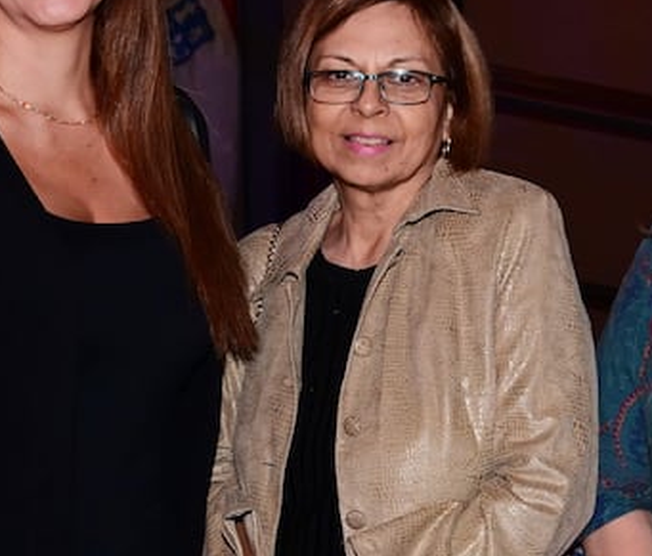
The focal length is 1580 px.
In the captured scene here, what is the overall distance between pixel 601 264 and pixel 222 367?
16.8ft

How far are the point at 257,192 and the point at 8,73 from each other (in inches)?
192

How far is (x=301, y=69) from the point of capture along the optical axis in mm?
2108

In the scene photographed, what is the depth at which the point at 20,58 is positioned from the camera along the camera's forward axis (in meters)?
1.96

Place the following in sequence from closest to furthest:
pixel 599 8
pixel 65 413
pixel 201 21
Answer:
pixel 65 413 → pixel 201 21 → pixel 599 8

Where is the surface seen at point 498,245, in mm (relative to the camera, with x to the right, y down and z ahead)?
(213, -40, 1953)

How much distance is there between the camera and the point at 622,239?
705 centimetres

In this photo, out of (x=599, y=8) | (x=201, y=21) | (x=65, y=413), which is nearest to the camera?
(x=65, y=413)

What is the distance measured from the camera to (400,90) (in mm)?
2032

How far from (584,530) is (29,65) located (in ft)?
2.89

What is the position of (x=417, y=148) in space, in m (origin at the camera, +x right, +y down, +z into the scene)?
(0.12, -0.17, 2.04)

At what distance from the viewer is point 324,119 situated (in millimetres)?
2050

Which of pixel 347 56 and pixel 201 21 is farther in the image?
pixel 201 21

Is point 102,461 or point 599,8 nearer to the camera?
point 102,461

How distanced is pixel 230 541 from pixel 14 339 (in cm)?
45

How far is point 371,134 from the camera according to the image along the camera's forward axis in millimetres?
2019

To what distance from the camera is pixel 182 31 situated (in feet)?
19.4

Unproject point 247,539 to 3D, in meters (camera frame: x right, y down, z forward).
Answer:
(-0.10, 0.34, 2.05)

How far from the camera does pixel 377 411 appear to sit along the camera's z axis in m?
1.93

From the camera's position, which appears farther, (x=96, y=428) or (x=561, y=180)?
(x=561, y=180)

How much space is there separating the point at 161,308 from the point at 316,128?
324 millimetres

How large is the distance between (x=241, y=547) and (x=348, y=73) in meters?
0.63

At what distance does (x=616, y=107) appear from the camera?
5.67 metres
